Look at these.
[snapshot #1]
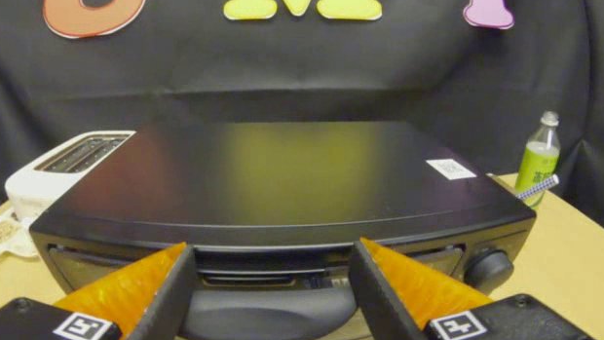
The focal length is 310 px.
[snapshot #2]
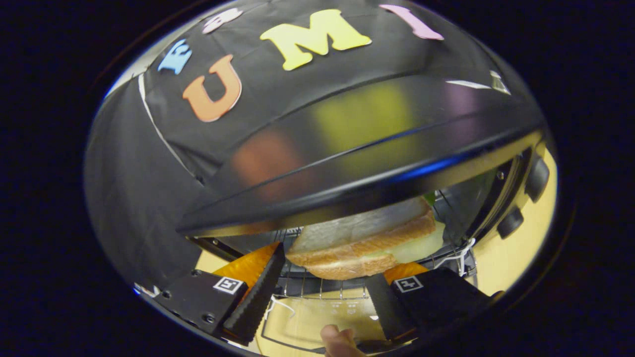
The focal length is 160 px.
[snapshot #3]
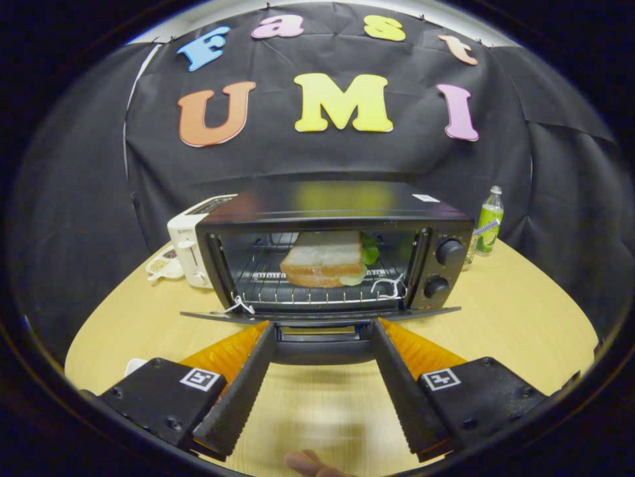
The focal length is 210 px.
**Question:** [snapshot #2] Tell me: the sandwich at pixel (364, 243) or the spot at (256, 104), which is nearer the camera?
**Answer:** The sandwich at pixel (364, 243).

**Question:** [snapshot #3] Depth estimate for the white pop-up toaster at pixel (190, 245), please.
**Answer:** 29.2 centimetres.

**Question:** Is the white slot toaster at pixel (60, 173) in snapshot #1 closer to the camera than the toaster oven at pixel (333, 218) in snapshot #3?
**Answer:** No.

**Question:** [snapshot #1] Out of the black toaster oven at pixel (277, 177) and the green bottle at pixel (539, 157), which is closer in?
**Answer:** The black toaster oven.

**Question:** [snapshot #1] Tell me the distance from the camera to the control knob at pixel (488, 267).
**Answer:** 15.9 centimetres.

